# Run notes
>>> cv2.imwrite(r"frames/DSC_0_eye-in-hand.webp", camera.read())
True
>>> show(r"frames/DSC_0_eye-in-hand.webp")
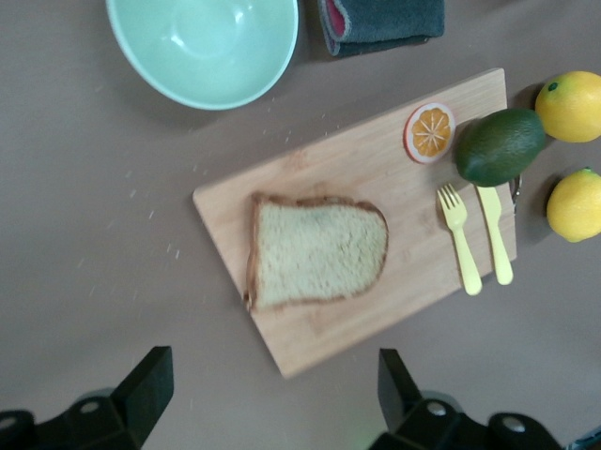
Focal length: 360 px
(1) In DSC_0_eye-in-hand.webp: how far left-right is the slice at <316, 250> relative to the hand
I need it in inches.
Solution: 1.1 inches to the right
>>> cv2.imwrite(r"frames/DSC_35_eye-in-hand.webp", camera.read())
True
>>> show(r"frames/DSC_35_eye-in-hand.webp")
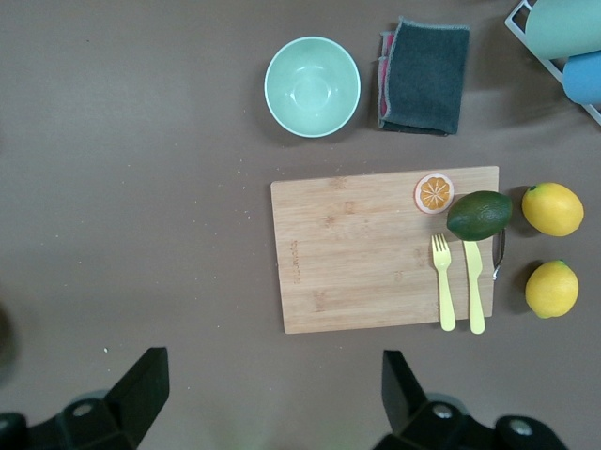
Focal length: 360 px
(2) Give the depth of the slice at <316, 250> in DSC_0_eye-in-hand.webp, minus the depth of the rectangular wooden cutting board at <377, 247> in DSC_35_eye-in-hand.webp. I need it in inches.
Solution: -7.0 inches
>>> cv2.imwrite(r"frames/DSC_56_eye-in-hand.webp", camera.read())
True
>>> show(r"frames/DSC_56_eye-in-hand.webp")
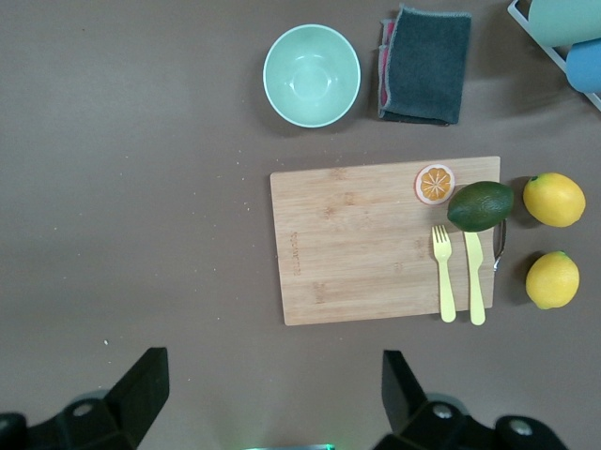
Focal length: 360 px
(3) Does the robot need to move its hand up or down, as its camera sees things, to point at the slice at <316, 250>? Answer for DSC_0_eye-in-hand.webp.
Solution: up
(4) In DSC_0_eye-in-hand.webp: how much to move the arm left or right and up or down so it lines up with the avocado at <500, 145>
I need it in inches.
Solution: 7.5 inches to the right, then 4.5 inches up
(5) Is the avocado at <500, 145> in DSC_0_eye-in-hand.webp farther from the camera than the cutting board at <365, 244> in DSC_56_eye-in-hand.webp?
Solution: nope
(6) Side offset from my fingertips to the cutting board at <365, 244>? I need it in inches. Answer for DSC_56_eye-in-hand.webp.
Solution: 4.3 inches to the right
